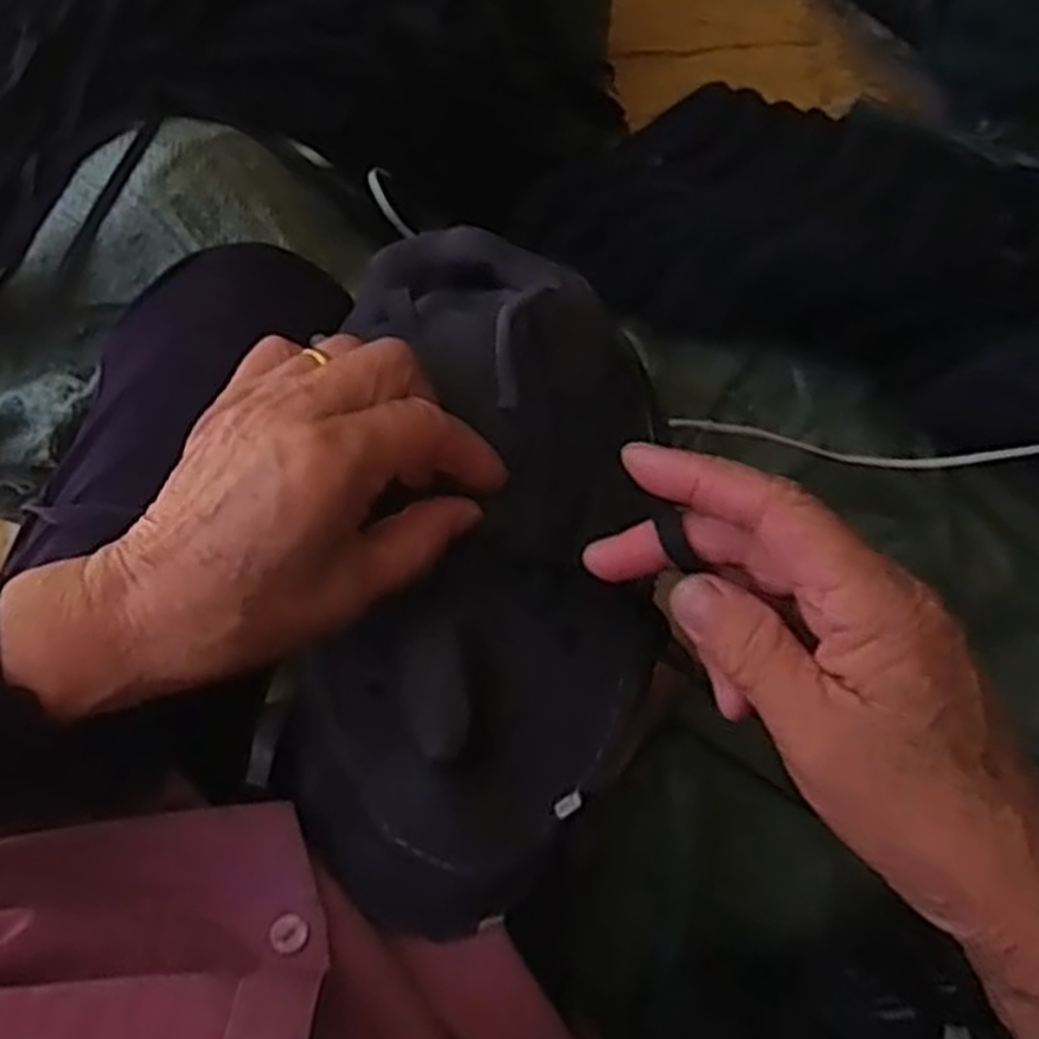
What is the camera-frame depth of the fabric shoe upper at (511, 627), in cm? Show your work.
Edge pixels: (538, 253), (426, 937)
Real size across the line of sight ≈ 27.0 cm
Size in the image = √((538 − 426)² + (937 − 253)²) = 693 px
Focal length ≈ 990 px
Depth = focal length × real size ÷ size in the image = 990 × 27.0 ÷ 693 = 38.6 cm
